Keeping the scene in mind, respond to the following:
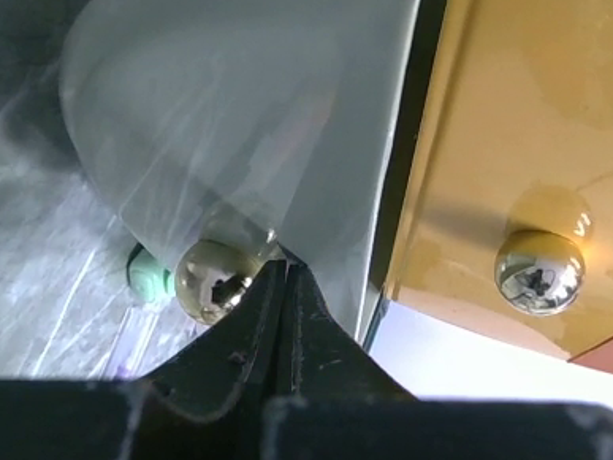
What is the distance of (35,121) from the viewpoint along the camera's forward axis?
0.163 metres

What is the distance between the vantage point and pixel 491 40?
107mm

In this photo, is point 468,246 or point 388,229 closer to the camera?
point 468,246

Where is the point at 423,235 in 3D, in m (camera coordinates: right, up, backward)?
(0.036, -0.002, -0.189)

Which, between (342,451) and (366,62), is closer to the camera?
(342,451)

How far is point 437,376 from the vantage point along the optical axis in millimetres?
922

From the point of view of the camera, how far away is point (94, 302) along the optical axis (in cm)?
23.1

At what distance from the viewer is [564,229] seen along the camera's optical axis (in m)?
0.154

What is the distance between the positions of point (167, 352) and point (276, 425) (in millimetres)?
307

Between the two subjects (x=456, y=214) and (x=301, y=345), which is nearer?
(x=301, y=345)

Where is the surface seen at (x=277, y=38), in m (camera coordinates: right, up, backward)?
(-0.005, 0.037, -0.118)

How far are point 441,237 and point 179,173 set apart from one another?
7.9 cm

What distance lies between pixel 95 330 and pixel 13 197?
88mm

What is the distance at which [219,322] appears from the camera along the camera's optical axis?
0.103 metres

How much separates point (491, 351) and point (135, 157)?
835mm

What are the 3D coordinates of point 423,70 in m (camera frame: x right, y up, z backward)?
(0.024, 0.033, -0.126)

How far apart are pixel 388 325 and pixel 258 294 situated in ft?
2.753

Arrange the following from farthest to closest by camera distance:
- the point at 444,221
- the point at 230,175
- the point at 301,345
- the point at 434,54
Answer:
the point at 444,221 > the point at 230,175 > the point at 434,54 > the point at 301,345

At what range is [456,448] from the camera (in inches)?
1.27

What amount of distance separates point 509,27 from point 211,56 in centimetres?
5.9

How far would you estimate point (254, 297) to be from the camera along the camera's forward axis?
0.117 m

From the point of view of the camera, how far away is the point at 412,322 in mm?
930

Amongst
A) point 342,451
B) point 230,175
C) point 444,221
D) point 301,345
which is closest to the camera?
point 342,451
